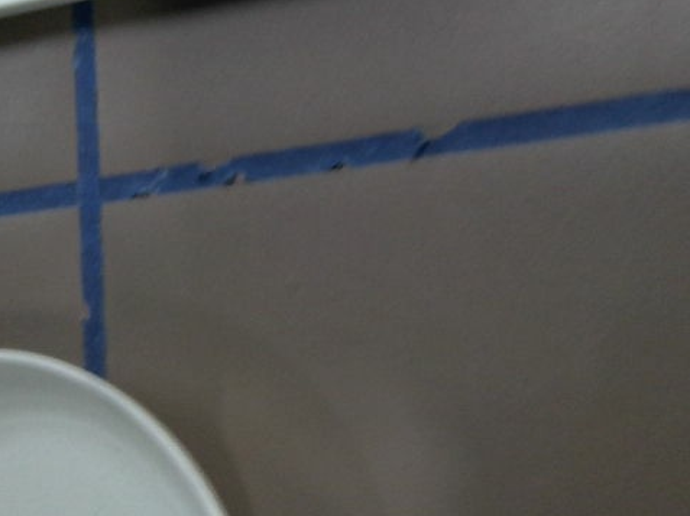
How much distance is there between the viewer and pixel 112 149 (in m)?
0.246

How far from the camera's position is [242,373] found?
0.751ft

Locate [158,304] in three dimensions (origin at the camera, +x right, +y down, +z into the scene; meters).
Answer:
(-0.067, 0.017, 0.239)

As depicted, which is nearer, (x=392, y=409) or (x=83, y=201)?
(x=392, y=409)

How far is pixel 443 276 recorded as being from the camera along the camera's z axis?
0.697ft

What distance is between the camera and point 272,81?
0.755 feet

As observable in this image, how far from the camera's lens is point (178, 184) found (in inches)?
9.38

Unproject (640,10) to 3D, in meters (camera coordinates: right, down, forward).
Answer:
(0.088, -0.074, 0.200)

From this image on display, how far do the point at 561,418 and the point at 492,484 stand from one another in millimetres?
29

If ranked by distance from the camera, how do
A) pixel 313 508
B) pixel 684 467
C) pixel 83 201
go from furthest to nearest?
1. pixel 83 201
2. pixel 313 508
3. pixel 684 467

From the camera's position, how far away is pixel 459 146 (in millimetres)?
213

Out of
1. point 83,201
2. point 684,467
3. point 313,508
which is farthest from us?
point 83,201

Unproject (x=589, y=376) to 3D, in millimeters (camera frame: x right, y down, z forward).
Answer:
(72, 35, 200)

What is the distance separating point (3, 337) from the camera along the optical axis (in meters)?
0.256

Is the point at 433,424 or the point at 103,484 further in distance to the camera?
the point at 103,484

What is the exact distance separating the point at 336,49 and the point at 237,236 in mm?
72

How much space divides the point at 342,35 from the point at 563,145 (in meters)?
0.081

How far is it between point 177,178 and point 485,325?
0.119 metres

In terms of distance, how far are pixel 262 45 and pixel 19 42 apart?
0.105 m

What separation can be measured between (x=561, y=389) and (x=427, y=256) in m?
0.056

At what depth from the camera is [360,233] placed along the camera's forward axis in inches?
8.66

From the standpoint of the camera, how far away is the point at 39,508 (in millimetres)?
245
